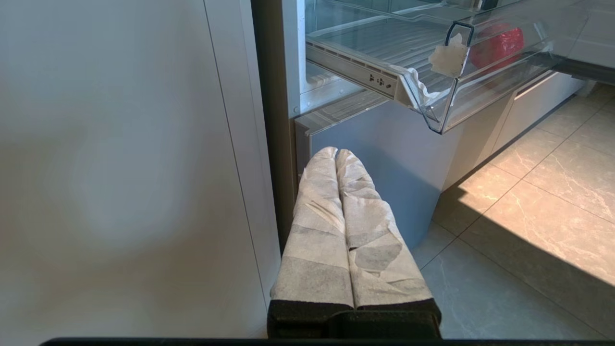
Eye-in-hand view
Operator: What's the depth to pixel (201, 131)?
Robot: 0.485 m.
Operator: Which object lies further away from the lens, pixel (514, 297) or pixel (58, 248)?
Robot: Pixel (514, 297).
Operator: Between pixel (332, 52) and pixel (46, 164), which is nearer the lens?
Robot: Pixel (46, 164).
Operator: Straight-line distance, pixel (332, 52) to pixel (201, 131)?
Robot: 0.247 m.
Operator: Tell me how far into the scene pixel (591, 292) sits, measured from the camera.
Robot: 1.132 m.
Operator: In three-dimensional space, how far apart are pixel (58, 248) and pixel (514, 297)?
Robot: 1.335 m.
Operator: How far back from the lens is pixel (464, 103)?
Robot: 0.422 m.
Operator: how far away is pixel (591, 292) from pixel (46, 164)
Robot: 1.613 m.
